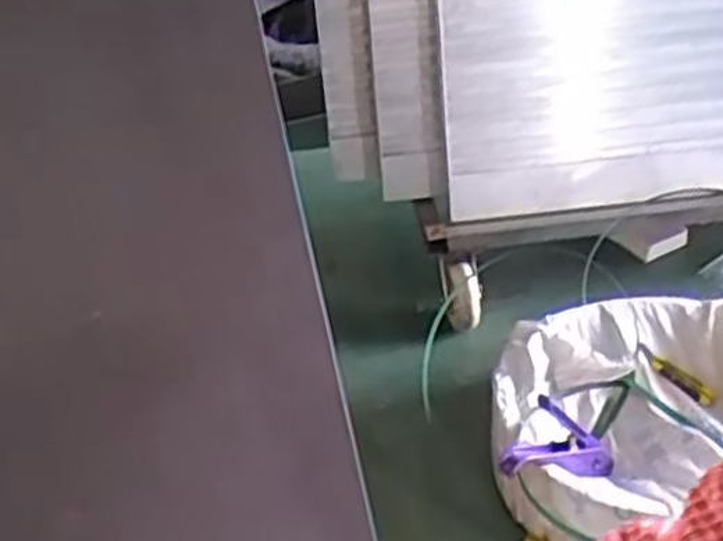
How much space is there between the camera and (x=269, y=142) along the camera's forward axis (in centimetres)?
193.0

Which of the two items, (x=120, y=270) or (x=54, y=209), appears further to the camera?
(x=120, y=270)

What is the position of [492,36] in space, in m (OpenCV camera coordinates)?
(0.246, -0.436, 1.733)

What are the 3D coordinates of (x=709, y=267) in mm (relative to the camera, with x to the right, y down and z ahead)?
(760, -6, 2000)

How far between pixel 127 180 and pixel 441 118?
622 millimetres

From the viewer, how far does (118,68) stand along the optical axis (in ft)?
4.840

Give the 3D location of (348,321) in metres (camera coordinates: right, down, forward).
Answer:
(-0.029, 0.113, 2.034)

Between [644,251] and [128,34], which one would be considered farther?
[644,251]

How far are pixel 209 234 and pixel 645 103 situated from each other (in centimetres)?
90.2

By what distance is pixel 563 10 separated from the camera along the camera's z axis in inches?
70.52

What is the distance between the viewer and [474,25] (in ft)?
5.632

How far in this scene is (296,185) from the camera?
79.60 inches

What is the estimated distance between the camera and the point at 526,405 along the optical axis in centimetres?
150.7

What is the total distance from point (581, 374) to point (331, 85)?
76.5 centimetres

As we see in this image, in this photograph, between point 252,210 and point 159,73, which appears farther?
point 252,210

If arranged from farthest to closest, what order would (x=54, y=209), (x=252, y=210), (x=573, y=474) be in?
1. (x=252, y=210)
2. (x=54, y=209)
3. (x=573, y=474)

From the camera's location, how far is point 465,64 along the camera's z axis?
172.6 centimetres

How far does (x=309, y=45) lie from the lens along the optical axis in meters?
2.829

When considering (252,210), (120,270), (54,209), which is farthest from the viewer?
(252,210)

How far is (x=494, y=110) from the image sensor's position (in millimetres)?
1759

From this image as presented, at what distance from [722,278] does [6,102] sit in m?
1.467

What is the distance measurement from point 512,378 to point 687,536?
3.853ft

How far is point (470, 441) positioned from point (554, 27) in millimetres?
805
